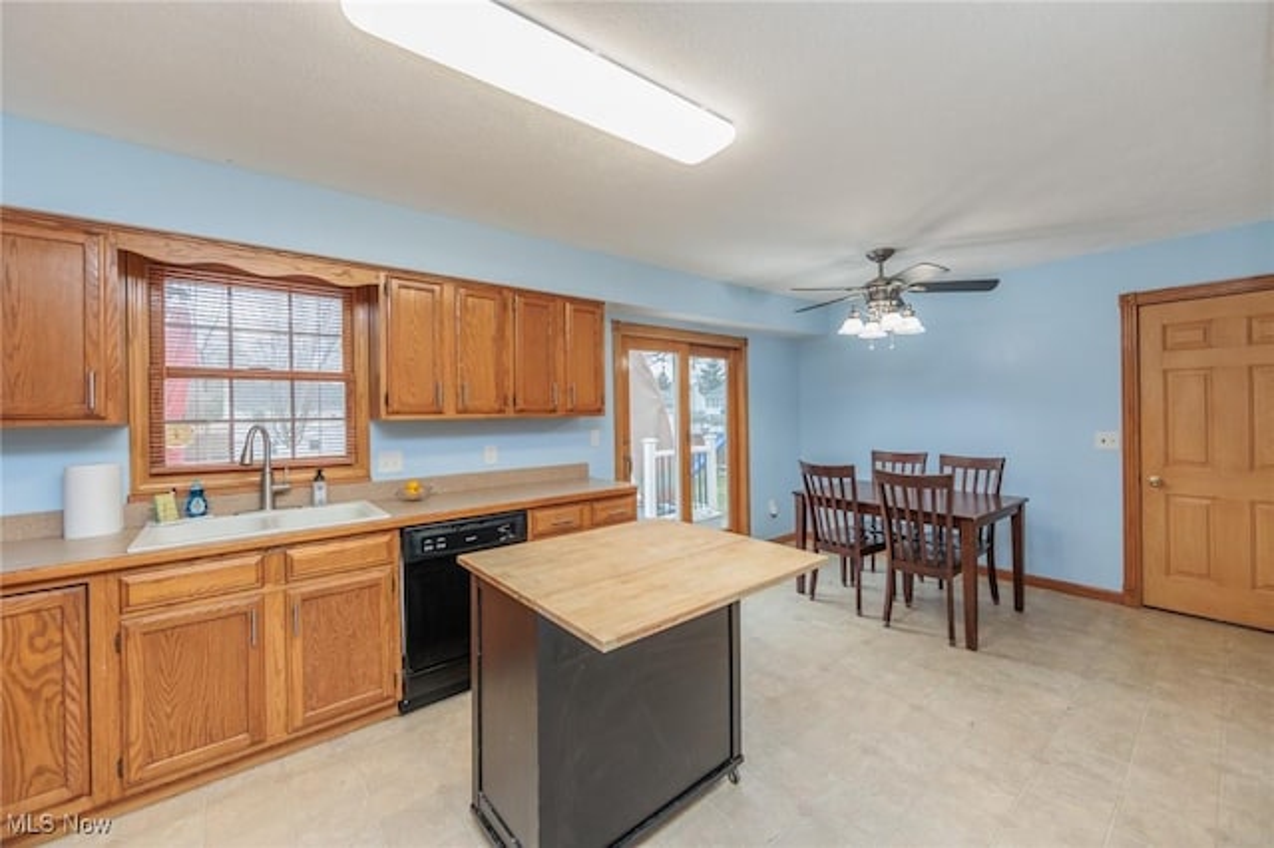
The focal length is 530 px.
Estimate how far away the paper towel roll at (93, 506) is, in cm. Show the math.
Endpoints: (93, 463), (93, 538)
Physical size ~ 28.5 cm
Size in pixels = 538 - 463 = 75 px
Distance = focal length * physical size / size in pixels = 530 * 28.5 / 75 = 201.4 cm
